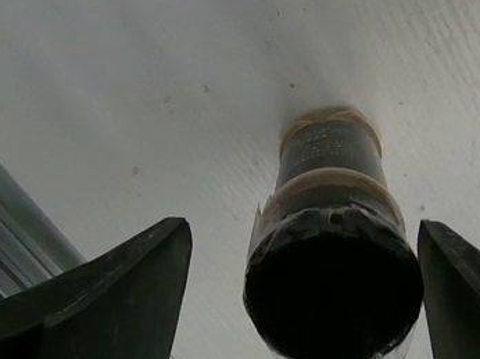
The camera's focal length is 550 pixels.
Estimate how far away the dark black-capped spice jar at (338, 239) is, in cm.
13.0
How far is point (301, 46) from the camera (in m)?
0.205
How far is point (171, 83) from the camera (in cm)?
21.1
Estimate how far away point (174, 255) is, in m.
0.135
